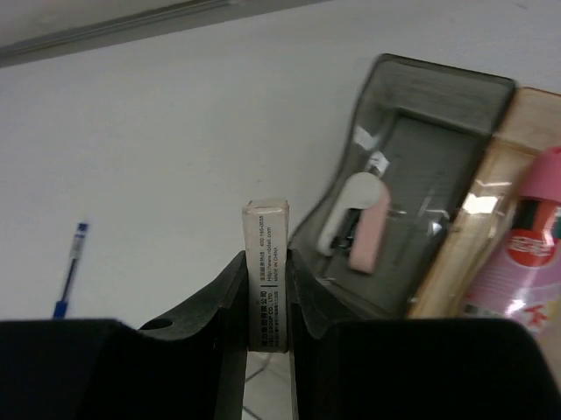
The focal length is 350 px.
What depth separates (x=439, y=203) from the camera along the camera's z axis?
0.802 ft

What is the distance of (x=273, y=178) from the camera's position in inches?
11.70

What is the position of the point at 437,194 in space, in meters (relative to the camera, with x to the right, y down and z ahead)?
(0.111, -0.013, 0.246)

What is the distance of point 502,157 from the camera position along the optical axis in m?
0.233

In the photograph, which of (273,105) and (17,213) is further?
(17,213)

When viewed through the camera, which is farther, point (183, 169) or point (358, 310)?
point (183, 169)

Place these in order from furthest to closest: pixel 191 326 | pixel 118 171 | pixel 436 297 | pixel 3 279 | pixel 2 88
pixel 2 88, pixel 3 279, pixel 118 171, pixel 436 297, pixel 191 326

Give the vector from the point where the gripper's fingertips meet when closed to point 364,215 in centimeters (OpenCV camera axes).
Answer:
(6.1, -1.7, 8.5)

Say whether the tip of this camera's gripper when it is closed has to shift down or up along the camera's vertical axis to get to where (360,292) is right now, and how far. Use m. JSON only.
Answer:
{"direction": "down", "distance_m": 0.040}

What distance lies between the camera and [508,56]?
0.802ft

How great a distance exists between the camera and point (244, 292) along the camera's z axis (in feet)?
0.351

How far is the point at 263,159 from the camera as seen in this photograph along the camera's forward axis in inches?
11.94

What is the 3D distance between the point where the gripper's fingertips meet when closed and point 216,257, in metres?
0.167

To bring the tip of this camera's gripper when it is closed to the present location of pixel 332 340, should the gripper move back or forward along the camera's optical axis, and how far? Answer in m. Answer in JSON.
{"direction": "back", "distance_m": 0.116}

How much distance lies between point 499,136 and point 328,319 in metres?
0.217

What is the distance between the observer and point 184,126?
0.341m

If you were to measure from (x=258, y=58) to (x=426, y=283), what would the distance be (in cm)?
24.3

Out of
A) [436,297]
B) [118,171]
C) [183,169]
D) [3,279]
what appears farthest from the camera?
[3,279]

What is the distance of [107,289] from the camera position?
0.345 metres

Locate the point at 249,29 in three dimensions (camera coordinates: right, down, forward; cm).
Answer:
(-3.2, -17.6, 33.1)

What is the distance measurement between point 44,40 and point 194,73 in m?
0.256

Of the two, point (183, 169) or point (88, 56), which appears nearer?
point (183, 169)

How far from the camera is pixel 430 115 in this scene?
0.819ft

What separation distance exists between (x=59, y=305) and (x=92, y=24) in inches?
12.85

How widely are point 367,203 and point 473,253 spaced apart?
79 mm

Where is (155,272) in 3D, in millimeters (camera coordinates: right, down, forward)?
(-120, 57, 327)

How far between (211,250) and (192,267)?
0.97 inches
